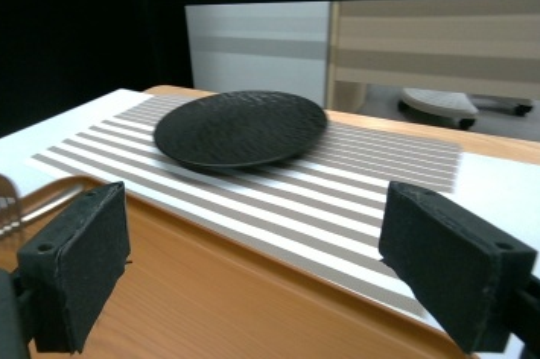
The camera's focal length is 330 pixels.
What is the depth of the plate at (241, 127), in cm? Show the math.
Actual size ≈ 20.1 cm
Opposite edges: (155, 129), (326, 129)
Size in the image = 326 - 155 = 171 px
Distance from the camera = focal length × actual size / size in the image = 330 × 20.1 / 171 = 38.8 cm
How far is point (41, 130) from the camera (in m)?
0.498
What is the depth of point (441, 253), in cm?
7.4
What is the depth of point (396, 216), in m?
0.090
